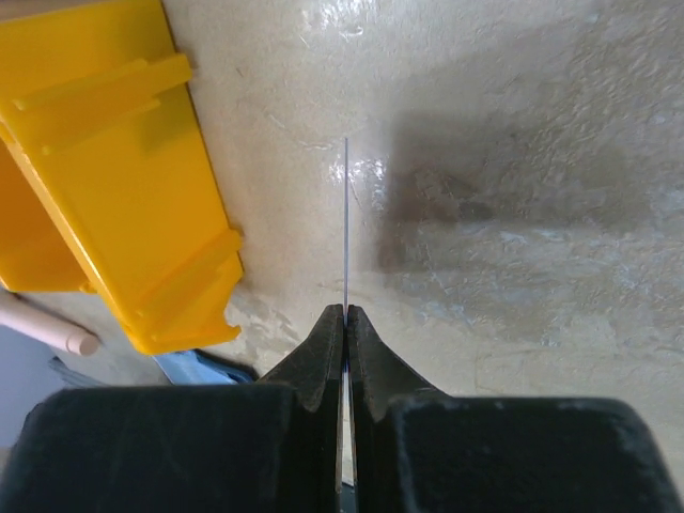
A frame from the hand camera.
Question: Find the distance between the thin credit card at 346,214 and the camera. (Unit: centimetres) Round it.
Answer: ~18 centimeters

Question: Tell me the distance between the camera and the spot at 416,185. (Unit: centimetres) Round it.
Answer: ~16 centimeters

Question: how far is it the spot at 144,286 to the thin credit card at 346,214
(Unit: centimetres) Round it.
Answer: ~9 centimeters

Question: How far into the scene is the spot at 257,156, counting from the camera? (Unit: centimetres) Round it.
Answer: ~19 centimeters

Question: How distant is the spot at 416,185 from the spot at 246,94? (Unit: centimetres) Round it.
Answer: ~8 centimeters

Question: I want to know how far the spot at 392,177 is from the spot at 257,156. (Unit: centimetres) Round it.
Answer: ~7 centimeters

